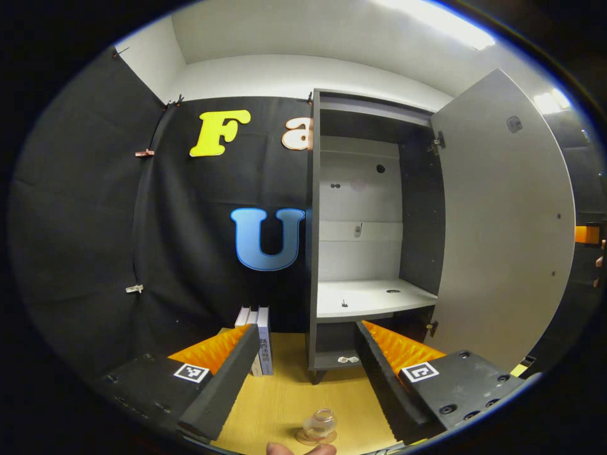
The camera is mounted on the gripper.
The depth of the spot at column 262, row 154 is 0.873 m.
The camera sees the spot at column 325, row 285 at a depth of 0.669 m.
The picture puts the spot at column 272, row 83 at a depth of 0.898 m.
The spot at column 288, row 347 is at a depth of 0.701 m.
